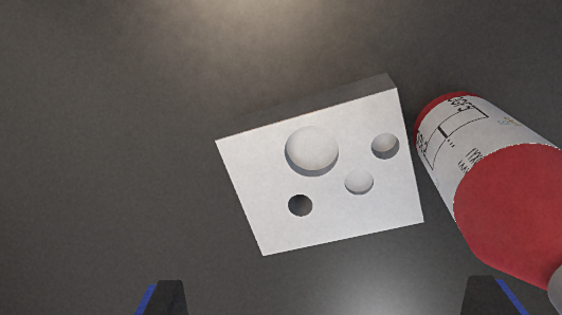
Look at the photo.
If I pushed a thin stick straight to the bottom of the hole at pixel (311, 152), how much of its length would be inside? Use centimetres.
1.2
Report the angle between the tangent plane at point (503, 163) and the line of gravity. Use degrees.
0
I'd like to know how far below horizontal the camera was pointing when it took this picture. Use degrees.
68
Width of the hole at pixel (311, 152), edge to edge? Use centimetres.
3.7
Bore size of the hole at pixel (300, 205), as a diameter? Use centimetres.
1.8
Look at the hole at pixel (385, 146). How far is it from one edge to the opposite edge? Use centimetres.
1.9
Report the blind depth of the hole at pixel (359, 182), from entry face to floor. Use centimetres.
0.5
